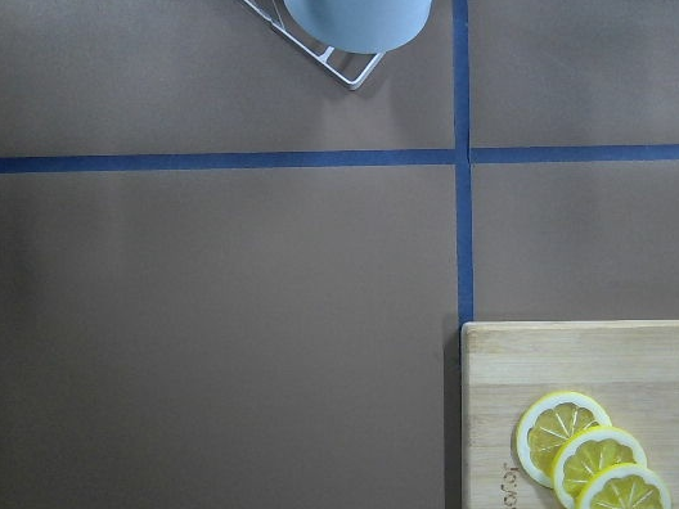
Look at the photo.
Depth of pixel (362, 104) from the viewer, in cm? No need to be exact.
=> ~38 centimetres
Depth of pixel (223, 7) from the viewer, in cm? No need to be exact.
=> ~38 centimetres
Depth of pixel (508, 329) from the viewer, in cm? No need to be exact.
=> ~36 centimetres
